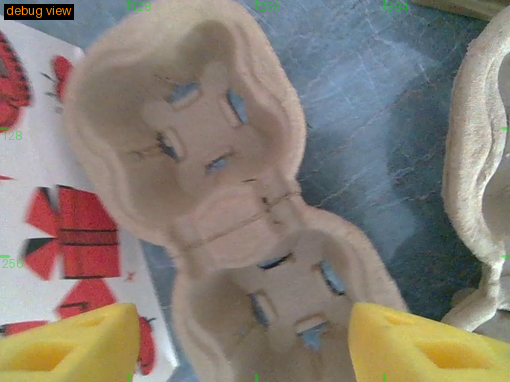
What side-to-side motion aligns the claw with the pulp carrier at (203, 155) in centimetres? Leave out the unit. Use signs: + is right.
-2.3

